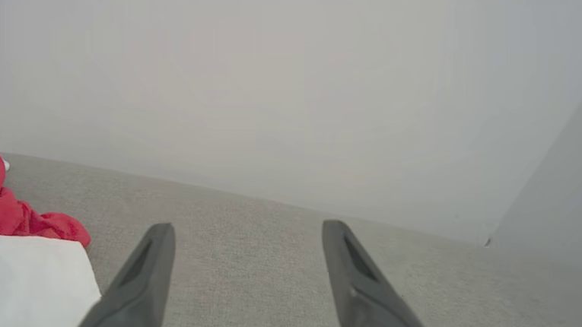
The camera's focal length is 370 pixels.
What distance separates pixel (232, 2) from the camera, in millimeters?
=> around 502 millimeters
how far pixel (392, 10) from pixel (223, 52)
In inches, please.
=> around 9.6 inches
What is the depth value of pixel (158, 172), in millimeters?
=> around 598 millimeters
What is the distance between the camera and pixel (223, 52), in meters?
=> around 0.529 meters
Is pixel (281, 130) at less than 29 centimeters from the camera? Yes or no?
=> no
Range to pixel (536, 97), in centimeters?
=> around 63.0 centimeters
